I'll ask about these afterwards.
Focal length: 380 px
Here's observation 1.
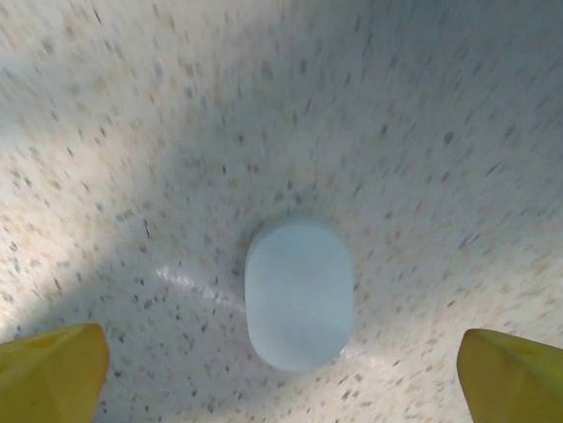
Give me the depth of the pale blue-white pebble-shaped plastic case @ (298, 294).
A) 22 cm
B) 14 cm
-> B
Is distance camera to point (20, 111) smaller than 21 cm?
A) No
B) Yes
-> B
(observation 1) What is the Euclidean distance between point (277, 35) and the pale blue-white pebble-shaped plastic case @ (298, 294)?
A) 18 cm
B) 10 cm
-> B
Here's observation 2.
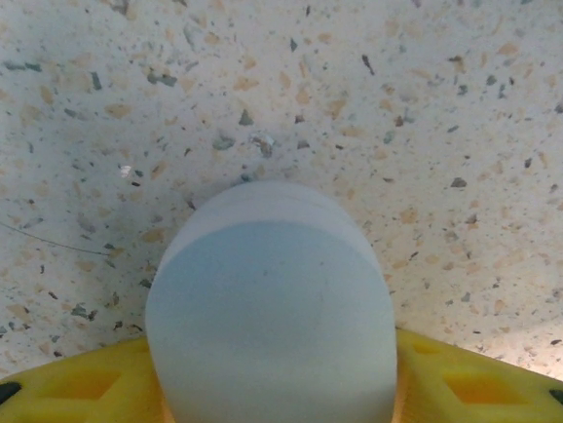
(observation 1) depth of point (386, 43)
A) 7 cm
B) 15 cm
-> B
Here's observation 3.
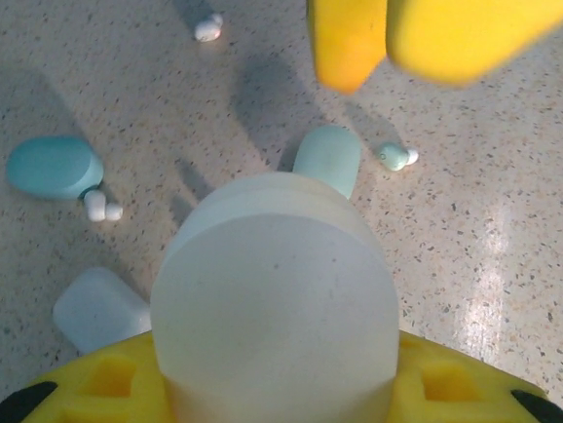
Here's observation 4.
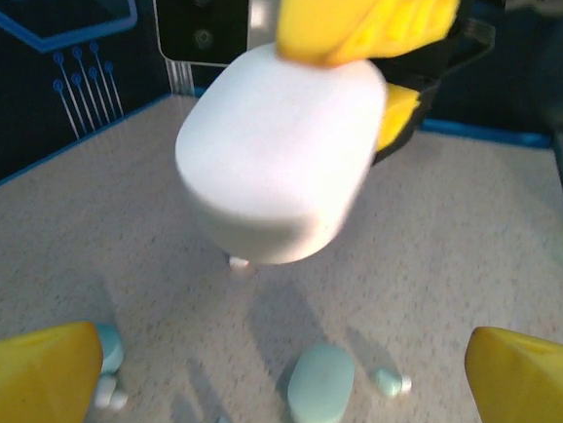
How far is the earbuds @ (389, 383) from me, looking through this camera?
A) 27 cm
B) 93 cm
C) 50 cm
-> A
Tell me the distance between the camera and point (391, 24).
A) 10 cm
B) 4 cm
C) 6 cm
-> A
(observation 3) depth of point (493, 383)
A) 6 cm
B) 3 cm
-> A
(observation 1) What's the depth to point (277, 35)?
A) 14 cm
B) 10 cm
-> A
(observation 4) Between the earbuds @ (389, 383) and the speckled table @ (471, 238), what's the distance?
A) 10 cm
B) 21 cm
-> B
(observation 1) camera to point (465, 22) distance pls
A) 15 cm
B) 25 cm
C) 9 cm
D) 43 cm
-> A
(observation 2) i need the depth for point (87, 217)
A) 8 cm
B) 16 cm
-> A
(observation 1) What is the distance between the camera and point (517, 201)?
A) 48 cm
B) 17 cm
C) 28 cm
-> B
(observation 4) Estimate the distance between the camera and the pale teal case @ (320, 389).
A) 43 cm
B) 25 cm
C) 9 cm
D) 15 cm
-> B
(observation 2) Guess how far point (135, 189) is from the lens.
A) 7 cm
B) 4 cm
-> A
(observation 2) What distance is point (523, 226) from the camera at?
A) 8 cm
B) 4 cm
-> A
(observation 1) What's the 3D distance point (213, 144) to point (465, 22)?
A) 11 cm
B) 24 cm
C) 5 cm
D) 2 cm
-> A
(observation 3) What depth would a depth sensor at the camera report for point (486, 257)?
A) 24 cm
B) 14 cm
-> A
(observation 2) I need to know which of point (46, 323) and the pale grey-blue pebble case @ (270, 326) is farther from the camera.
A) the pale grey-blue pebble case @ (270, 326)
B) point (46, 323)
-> B
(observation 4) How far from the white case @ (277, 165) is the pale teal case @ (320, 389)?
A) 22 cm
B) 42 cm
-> A
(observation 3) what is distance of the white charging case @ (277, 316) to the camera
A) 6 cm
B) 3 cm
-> A
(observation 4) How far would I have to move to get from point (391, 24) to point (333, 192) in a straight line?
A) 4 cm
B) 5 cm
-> B
